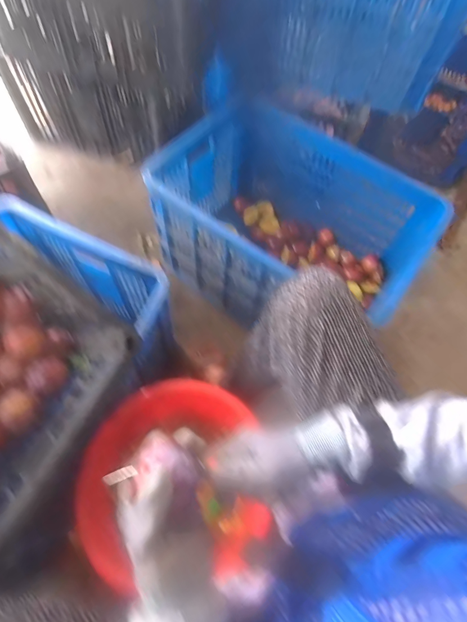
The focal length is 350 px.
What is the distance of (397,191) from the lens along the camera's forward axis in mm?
760

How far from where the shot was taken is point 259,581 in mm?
370

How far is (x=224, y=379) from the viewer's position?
2.323 ft

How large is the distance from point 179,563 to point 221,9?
1.062 meters

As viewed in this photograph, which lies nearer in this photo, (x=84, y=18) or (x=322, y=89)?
(x=84, y=18)

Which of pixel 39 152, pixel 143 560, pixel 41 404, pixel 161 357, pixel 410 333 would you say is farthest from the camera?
pixel 39 152

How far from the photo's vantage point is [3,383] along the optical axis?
21.30 inches

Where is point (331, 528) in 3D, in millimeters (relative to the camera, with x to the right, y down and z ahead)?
(101, 224, 360)

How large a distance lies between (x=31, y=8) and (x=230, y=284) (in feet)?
2.523

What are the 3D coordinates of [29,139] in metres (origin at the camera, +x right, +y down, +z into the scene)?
(-0.647, -0.545, 1.109)

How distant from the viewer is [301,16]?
777 mm

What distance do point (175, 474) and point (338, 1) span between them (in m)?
0.922

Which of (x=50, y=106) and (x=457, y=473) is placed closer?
(x=457, y=473)

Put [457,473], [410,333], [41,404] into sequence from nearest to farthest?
[457,473], [41,404], [410,333]

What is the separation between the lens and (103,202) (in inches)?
39.60

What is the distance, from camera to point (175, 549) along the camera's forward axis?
0.279 meters

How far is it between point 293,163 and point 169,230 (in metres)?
0.362

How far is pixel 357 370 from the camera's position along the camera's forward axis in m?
0.402

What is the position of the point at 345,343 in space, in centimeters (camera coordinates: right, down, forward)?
(13.0, 3.8, 40.6)

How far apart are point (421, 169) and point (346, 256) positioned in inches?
20.75

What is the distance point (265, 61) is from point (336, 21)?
0.194 metres

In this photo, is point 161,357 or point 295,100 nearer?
point 161,357

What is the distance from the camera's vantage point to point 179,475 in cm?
28.7
